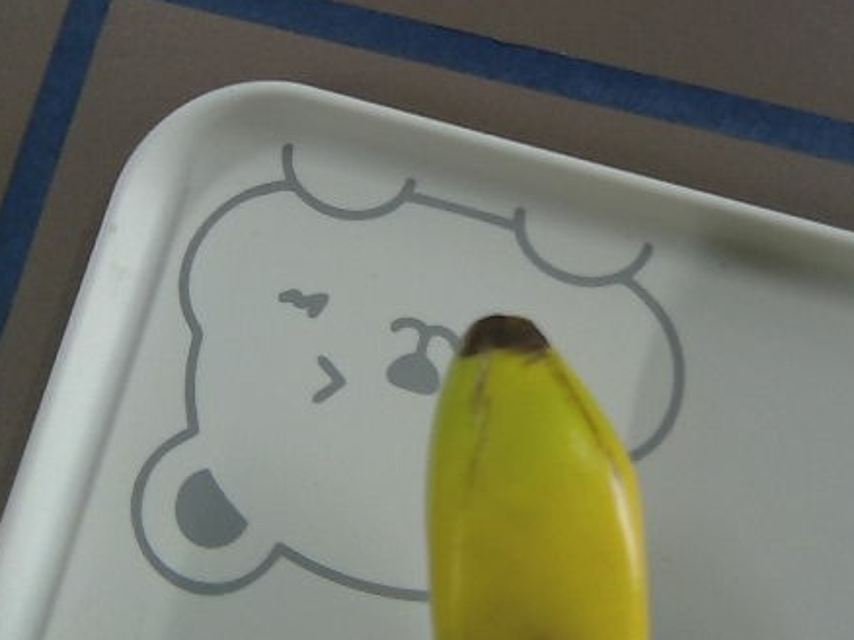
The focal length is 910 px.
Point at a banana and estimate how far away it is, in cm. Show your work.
Pixel: (537, 553)
Edges: (428, 519), (641, 509)
Span in the image = √((641 − 428)² + (519 − 509)²) = 213 px
Real span ≈ 3.1 cm
Distance from the camera = focal length × real span / span in the image = 910 × 3.1 / 213 = 13.2 cm
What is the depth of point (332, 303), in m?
0.20
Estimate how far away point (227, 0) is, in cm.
21.6
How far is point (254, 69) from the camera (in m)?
0.21
